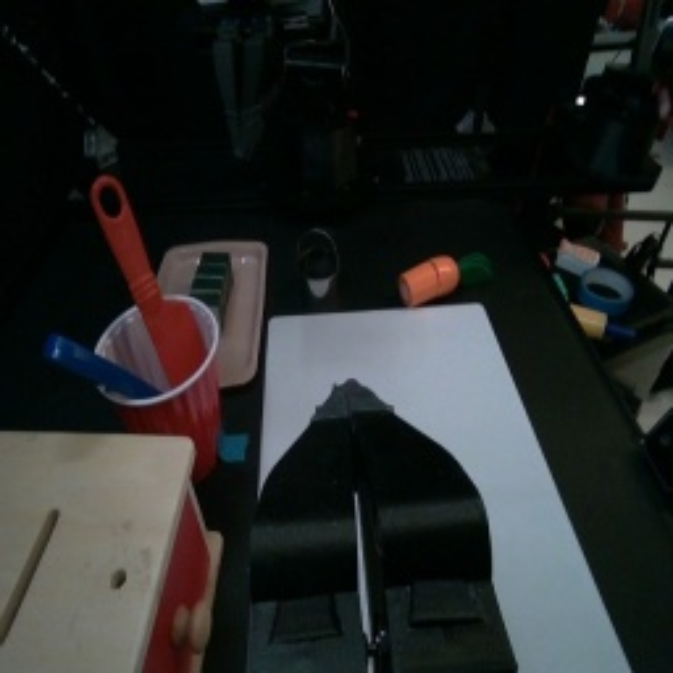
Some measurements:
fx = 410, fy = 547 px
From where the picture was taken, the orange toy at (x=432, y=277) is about 47 cm away.
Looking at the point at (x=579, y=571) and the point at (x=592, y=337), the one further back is the point at (x=592, y=337).
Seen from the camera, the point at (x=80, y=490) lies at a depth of 24 cm.
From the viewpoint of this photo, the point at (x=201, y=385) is 31 cm away.
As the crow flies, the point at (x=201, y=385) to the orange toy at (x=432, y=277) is 28 cm.
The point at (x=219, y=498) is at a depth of 35 cm.
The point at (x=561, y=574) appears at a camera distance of 31 cm.
